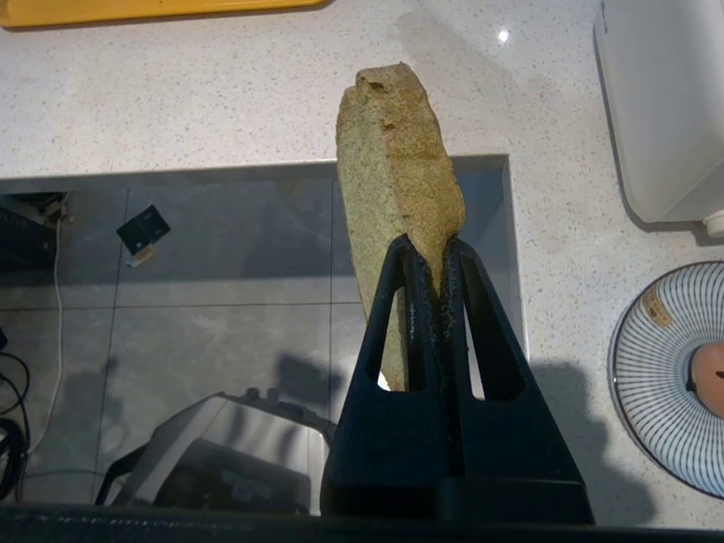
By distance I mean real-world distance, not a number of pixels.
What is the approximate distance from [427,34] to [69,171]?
38.2cm

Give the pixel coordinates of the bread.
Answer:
(397, 174)

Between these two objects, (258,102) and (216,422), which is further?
(216,422)

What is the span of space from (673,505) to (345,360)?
0.92m

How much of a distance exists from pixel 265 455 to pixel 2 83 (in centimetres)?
74.4

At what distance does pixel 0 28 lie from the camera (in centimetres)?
54.4

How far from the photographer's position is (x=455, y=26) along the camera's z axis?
1.590 feet

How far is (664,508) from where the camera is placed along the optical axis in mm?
368

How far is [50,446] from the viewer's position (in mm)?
1280

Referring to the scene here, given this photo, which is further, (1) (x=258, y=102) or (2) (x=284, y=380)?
(2) (x=284, y=380)

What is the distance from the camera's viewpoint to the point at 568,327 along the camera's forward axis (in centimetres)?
40.7

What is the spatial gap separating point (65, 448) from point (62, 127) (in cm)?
107.4

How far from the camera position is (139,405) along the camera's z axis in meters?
1.28

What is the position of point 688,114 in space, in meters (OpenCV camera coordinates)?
(0.211, -0.102, 0.304)

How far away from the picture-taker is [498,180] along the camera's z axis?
51.0cm

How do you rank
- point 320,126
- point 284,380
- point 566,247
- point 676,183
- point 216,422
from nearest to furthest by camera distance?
point 676,183
point 566,247
point 320,126
point 216,422
point 284,380

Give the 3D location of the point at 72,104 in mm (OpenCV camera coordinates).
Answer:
(-297, -171, 512)

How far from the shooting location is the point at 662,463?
0.36 metres
